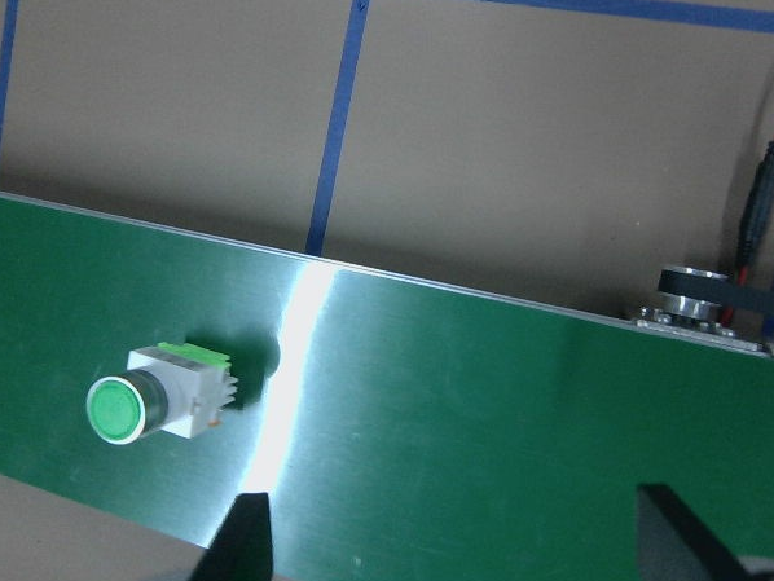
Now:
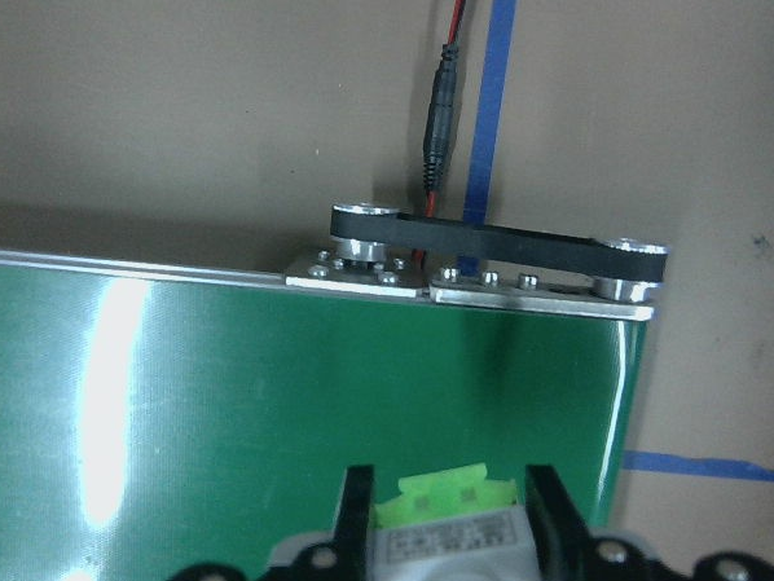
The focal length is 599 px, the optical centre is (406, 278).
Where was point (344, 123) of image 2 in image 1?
[665, 201]
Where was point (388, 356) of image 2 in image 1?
[723, 402]
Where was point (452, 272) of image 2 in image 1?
out of view
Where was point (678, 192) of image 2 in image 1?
out of view
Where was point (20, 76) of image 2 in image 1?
[403, 148]
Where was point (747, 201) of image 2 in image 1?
out of view
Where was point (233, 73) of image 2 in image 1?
[573, 154]
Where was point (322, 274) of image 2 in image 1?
[667, 322]
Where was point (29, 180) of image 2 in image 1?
[394, 227]
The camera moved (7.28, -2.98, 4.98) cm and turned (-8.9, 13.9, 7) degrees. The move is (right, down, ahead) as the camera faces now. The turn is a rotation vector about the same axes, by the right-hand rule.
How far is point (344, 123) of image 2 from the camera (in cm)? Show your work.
In image 1: (665, 201)
Lens distortion: small
With the camera's turn undone = (665, 201) rotated by (8.9, -13.9, -7) degrees = (496, 91)
Parallax in x = 496 - 344 = 152 px
Pixels from centre = 496 - 406 = 90 px
Depth = (focal length * move right - pixels from centre * move ahead) / parallax = (599 * 7.28 - 90 * 4.98) / 152 = (4360.72 - 448.2) / 152 = 3912.52 / 152 = 25.7 cm
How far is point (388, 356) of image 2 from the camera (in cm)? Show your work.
In image 1: (723, 402)
Lens distortion: small
With the camera's turn undone = (723, 402) rotated by (8.9, -13.9, -7) degrees = (558, 273)
Parallax in x = 558 - 388 = 170 px
Pixels from centre = 558 - 406 = 152 px
Depth = (focal length * move right - pixels from centre * move ahead) / parallax = (599 * 7.28 - 152 * 4.98) / 170 = (4360.72 - 756.96) / 170 = 3603.76 / 170 = 21.2 cm
